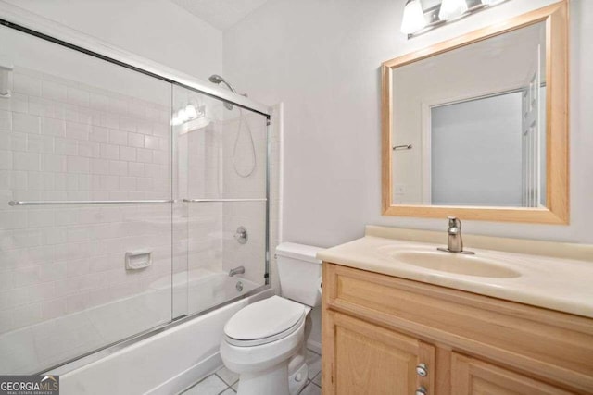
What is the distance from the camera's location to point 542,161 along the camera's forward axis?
1.01 meters

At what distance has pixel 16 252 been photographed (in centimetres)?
137

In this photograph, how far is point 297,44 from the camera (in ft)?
5.85

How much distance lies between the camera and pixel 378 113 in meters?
1.41

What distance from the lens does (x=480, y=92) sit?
3.74 ft

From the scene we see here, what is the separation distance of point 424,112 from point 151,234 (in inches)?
77.7

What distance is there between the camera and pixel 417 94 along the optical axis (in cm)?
131

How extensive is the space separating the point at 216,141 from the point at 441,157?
157cm

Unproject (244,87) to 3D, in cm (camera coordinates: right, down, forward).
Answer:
(-46, -97, 218)

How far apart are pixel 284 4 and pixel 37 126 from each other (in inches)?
70.9

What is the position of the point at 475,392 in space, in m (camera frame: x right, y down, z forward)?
(0.51, 0.55, 0.70)

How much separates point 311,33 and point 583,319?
1894mm

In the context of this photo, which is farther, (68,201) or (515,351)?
(68,201)

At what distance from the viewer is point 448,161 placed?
1224 millimetres

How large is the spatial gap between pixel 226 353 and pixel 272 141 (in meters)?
1.42

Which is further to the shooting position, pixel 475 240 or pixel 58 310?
pixel 58 310

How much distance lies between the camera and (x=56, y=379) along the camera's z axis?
100cm

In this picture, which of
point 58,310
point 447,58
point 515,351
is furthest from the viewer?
point 58,310

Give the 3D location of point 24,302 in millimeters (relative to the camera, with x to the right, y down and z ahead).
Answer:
(-1559, 606, 1424)

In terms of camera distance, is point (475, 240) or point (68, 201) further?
point (68, 201)

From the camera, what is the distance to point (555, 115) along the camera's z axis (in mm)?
972

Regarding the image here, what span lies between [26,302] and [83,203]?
621mm

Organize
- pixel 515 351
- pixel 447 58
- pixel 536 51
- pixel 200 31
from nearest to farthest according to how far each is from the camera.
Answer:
pixel 515 351, pixel 536 51, pixel 447 58, pixel 200 31
